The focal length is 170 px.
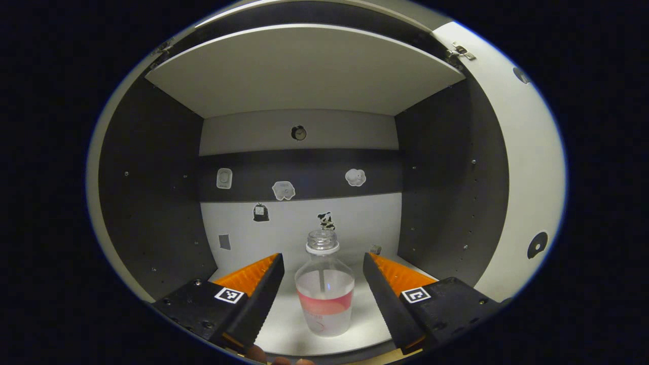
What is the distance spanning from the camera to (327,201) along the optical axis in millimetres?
340

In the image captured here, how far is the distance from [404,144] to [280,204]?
0.325m

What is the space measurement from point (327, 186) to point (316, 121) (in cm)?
16.6

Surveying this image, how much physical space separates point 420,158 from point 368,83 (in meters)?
0.202

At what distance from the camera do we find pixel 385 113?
14.08 inches

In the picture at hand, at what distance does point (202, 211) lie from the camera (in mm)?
300

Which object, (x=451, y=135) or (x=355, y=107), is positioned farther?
(x=355, y=107)

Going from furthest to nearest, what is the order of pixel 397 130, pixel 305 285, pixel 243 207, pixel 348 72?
pixel 397 130 → pixel 243 207 → pixel 348 72 → pixel 305 285

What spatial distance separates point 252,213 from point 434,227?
0.380 meters

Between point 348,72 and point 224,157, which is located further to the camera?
point 224,157

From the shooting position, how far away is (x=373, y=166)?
35.5cm

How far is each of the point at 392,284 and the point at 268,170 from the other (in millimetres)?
309

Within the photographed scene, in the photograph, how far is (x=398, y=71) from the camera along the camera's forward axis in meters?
0.174

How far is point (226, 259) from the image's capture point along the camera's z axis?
311 mm

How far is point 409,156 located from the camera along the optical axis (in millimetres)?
335

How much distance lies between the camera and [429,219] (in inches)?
10.90

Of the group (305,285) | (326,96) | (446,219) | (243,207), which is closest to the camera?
(305,285)

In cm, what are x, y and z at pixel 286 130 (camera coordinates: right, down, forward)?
(-8.2, -13.5, 32.7)

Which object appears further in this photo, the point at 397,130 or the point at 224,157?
the point at 397,130

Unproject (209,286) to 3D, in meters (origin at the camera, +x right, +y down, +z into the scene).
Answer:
(-0.075, 0.075, 0.064)

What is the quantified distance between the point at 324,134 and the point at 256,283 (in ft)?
1.073

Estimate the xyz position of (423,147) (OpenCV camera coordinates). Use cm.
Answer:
(20.7, -8.9, 28.5)

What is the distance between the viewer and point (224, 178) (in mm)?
309
